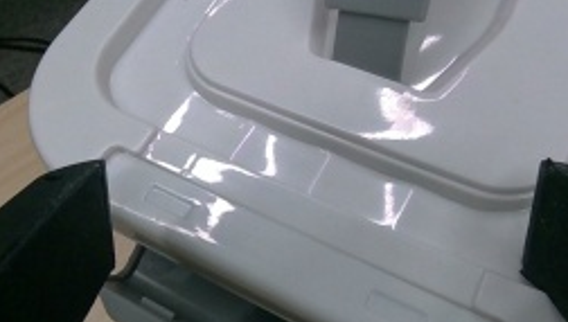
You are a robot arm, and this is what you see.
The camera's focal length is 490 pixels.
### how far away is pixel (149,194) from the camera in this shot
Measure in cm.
10.9 cm

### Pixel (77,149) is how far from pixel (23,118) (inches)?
8.0 in

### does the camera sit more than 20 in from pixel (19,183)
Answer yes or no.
no

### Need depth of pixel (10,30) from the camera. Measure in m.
1.251 m

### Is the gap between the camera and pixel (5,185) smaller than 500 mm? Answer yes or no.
yes

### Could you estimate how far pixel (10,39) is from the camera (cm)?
123.2 cm

